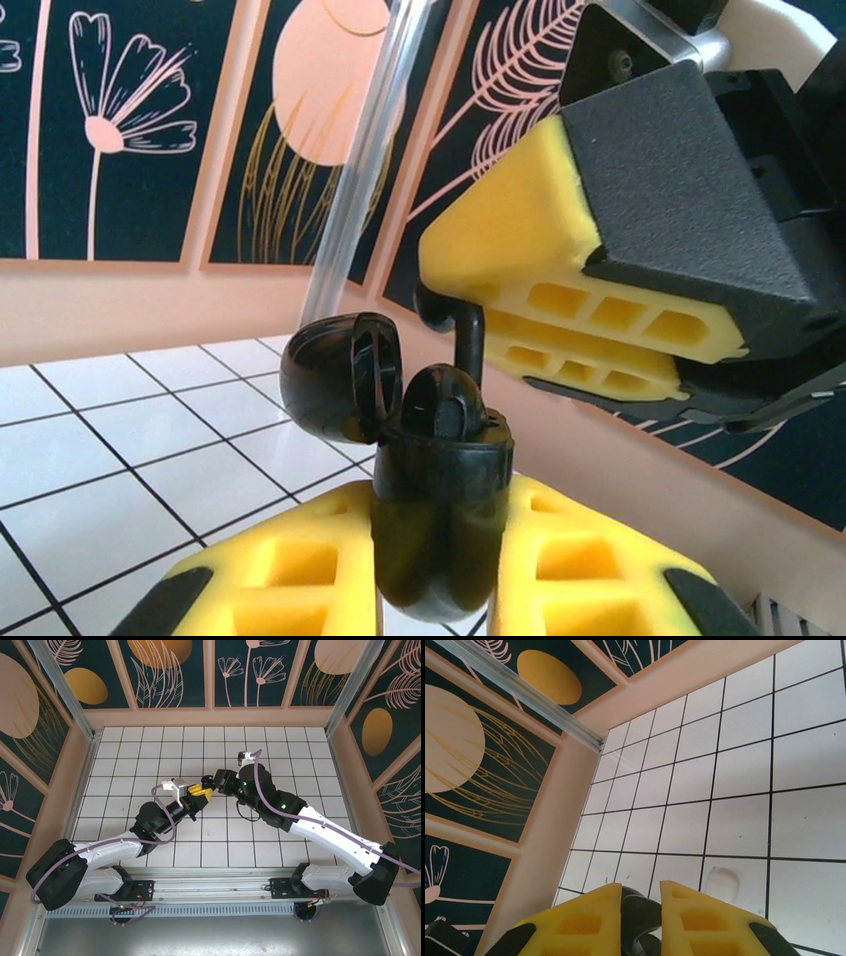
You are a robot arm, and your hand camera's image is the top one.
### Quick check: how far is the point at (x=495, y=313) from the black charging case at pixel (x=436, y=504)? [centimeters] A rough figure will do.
6 cm.

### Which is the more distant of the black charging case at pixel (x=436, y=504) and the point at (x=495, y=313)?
The point at (x=495, y=313).

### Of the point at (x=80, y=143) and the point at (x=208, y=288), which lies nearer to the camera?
The point at (x=80, y=143).

